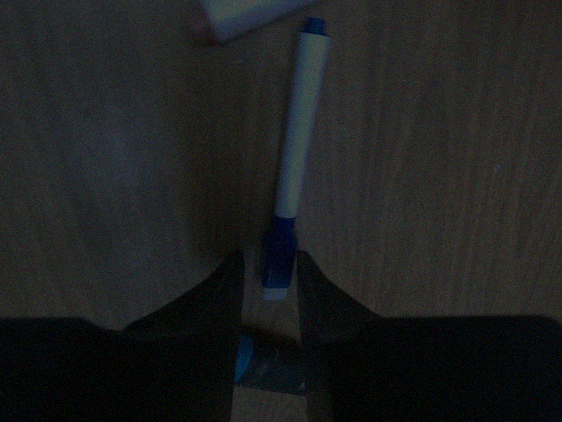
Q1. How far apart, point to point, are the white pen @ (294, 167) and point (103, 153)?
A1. 0.070 metres

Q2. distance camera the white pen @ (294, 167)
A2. 0.133 metres

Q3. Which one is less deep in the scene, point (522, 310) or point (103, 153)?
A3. Point (103, 153)

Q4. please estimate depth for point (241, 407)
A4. 0.196 metres

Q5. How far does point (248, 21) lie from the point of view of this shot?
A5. 0.110 metres

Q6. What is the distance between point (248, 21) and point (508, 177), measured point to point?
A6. 0.141 metres

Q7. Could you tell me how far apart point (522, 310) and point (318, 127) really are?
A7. 0.184 metres

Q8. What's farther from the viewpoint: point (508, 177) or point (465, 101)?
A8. Point (508, 177)

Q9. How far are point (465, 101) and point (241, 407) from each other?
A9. 0.195 metres

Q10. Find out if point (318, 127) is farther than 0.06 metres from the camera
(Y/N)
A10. Y

